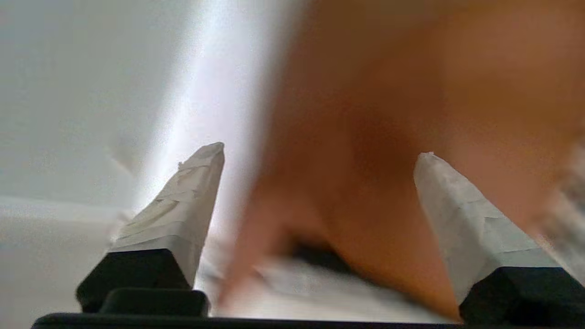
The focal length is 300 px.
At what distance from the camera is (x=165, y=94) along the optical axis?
23.1 centimetres

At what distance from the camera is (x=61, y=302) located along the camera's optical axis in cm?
19.2

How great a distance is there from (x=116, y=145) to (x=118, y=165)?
0.047ft

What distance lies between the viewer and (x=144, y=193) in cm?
23.2

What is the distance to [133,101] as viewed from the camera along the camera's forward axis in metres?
0.200

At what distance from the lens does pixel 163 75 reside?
0.224 m

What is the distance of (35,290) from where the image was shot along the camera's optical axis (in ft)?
0.579

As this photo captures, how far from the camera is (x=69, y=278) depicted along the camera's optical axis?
0.634ft

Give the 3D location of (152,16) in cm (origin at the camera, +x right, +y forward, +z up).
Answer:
(-9.6, 19.9, 10.3)

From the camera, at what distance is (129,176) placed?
0.213 m

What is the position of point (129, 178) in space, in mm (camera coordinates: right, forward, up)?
(-119, 213, -8)

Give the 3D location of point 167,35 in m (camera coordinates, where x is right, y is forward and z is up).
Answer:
(-0.094, 0.217, 0.098)

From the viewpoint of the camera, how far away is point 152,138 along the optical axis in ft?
0.746
